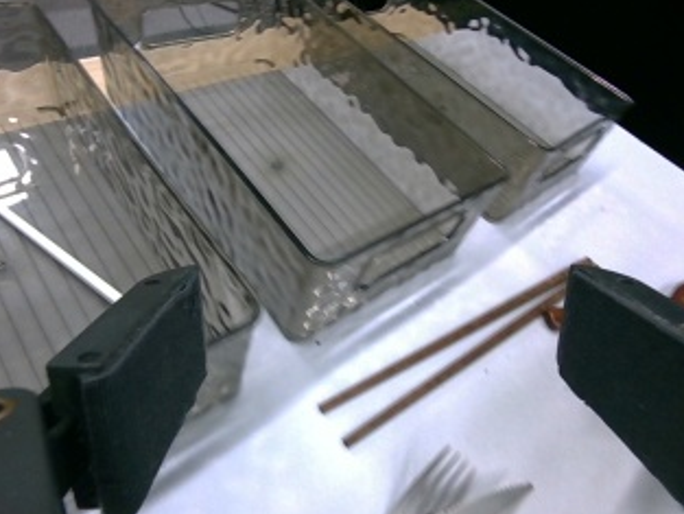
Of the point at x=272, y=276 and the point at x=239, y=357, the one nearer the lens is the point at x=239, y=357.
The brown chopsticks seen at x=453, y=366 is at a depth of 28.3cm.
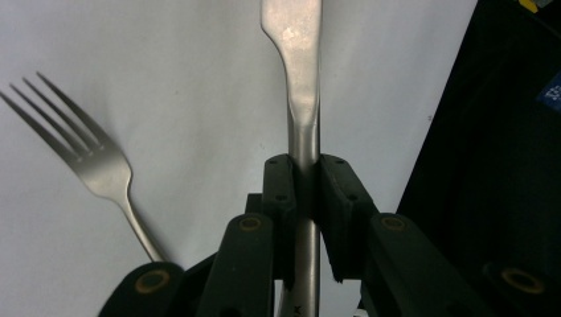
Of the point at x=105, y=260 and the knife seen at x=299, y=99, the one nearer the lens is the knife seen at x=299, y=99.
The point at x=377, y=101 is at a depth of 17.0cm.
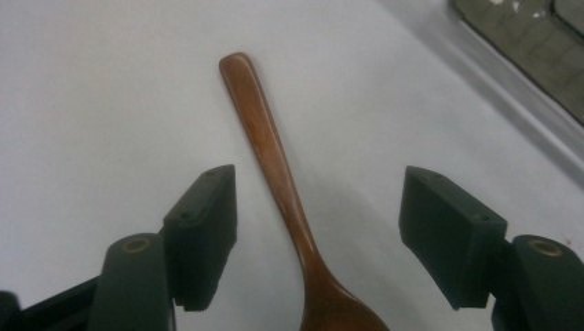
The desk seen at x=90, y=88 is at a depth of 15.1cm.
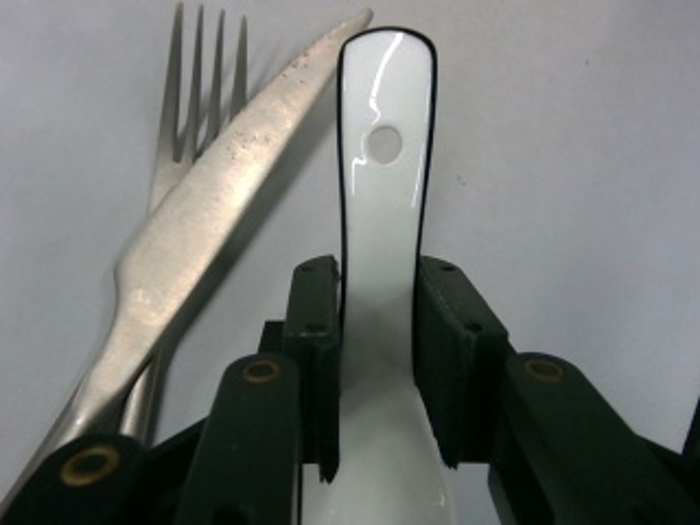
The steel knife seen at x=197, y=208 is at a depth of 12.2cm.
